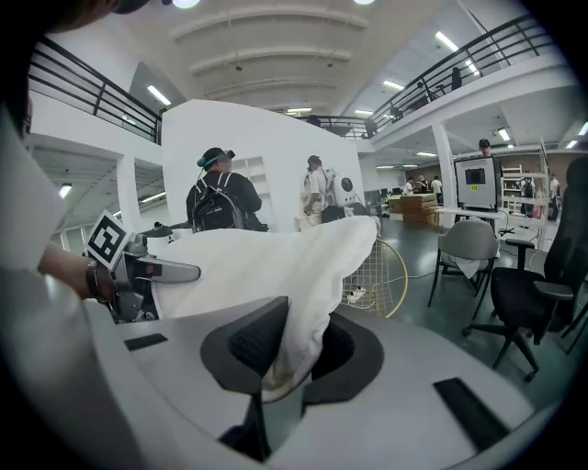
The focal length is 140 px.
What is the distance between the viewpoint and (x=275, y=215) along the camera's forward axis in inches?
97.52

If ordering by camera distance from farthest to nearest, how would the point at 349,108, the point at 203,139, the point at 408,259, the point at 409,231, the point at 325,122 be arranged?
the point at 349,108 > the point at 325,122 > the point at 409,231 > the point at 203,139 > the point at 408,259

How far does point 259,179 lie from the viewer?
2.28 metres

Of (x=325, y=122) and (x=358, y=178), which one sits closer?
(x=358, y=178)

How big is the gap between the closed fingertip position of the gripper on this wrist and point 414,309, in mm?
1443

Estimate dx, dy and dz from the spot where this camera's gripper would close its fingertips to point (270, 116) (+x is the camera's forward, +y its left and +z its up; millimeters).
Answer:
(2044, 467, 2233)

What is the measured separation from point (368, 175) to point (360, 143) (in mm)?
1635

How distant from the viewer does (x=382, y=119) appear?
11.787 ft

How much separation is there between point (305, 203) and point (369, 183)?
13.610 ft

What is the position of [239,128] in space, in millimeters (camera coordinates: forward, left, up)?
(2101, 1031, 1886)

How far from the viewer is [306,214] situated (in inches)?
95.76

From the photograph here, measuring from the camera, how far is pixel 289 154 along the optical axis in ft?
7.66

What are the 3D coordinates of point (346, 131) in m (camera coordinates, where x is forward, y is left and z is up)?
(4.064, -1.769, 3.486)

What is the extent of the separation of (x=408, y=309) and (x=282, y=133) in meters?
3.08

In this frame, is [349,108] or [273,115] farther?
[349,108]

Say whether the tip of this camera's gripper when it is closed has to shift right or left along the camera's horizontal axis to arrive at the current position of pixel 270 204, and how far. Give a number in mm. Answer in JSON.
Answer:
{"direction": "left", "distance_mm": 443}

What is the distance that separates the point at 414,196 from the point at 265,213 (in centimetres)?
379.3

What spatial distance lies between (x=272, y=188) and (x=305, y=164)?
756mm

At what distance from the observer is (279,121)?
219.6 centimetres

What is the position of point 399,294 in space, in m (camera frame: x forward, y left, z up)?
(1.130, -1.027, -0.620)

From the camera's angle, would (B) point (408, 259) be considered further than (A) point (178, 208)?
No

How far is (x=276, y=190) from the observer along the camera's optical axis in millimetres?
2402

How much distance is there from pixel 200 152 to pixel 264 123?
1290mm

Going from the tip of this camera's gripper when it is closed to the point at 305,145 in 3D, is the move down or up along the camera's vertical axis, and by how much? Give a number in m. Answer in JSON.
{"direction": "up", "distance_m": 1.669}

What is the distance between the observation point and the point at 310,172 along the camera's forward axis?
7.851ft

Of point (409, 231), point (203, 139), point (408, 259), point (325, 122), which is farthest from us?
point (325, 122)

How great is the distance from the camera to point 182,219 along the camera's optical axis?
2248 millimetres
